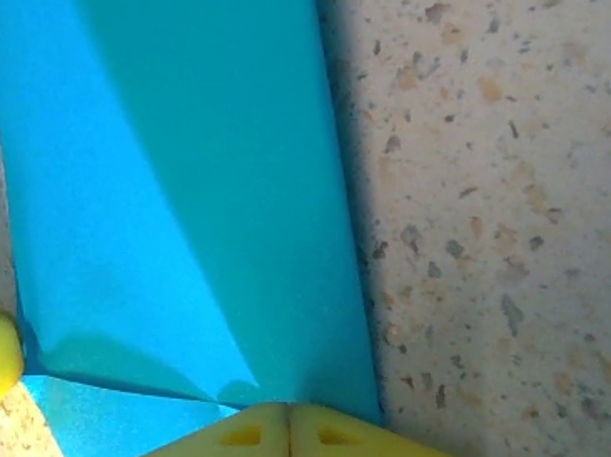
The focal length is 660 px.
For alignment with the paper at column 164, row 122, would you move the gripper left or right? I'd say left.
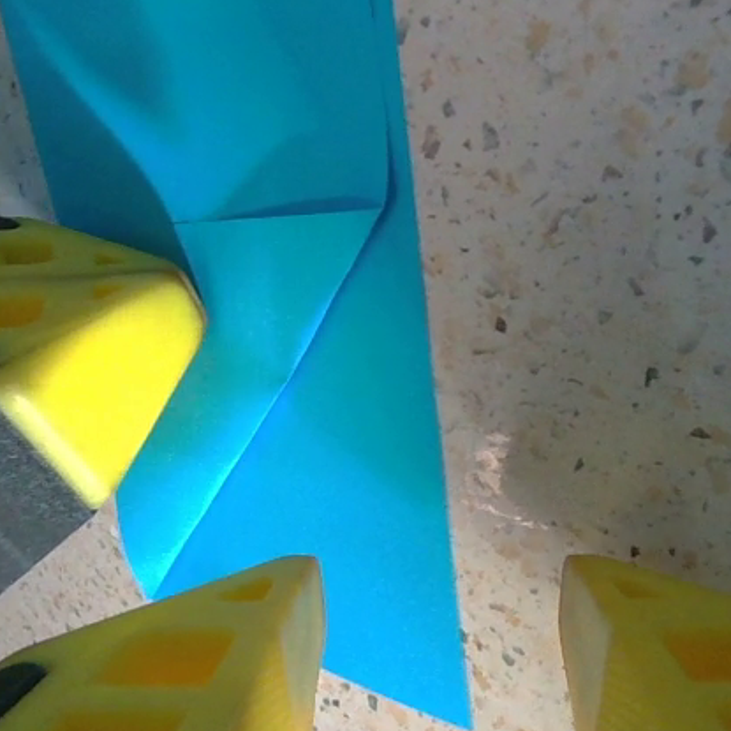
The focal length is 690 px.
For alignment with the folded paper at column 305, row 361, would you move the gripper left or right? I'd say left.
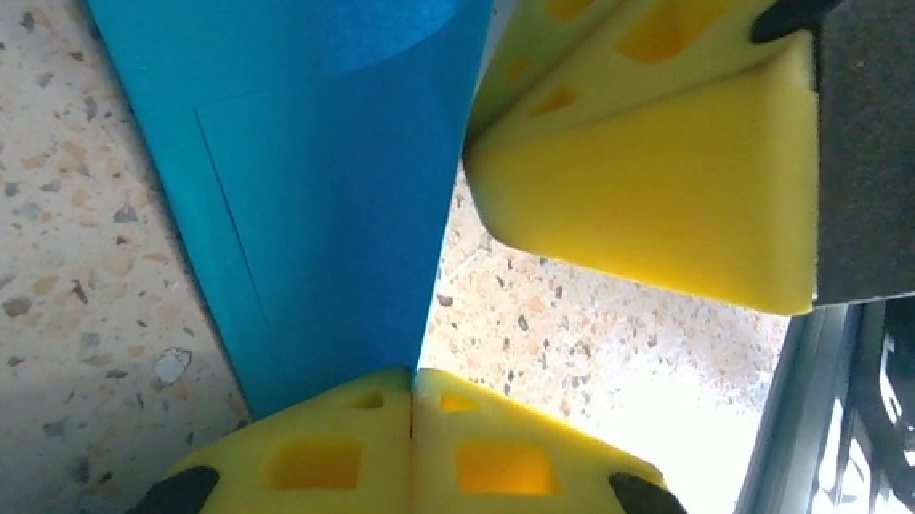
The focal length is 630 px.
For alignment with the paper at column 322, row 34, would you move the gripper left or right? I'd say left.
